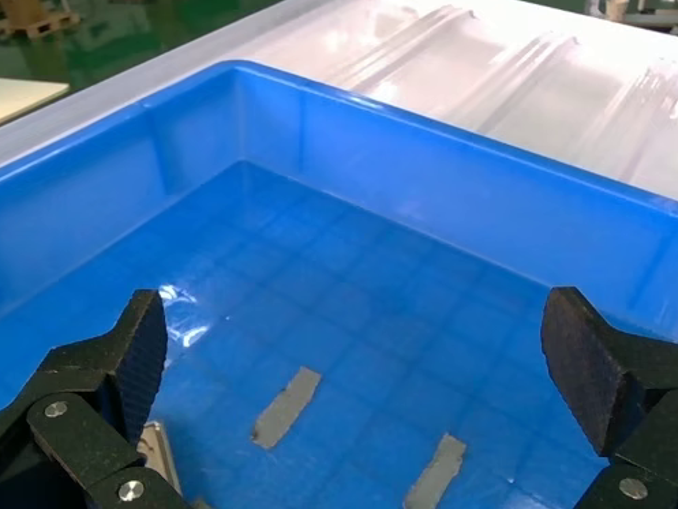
What depth does the camera see the surface at [554, 38] at, in centimeters? No need to be exact.

63 cm

Is it the surface at [3, 156] or the surface at [168, 294] that's closer to the camera?

the surface at [168, 294]

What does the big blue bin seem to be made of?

Plastic.

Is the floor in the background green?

Yes, it is.

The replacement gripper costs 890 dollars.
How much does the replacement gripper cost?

890 dollars.

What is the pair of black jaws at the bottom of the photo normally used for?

Gripping and picking things up.

Estimate the distance between the camera and the surface at [420, 59]. [centimeters] No need to be exact.

60 cm

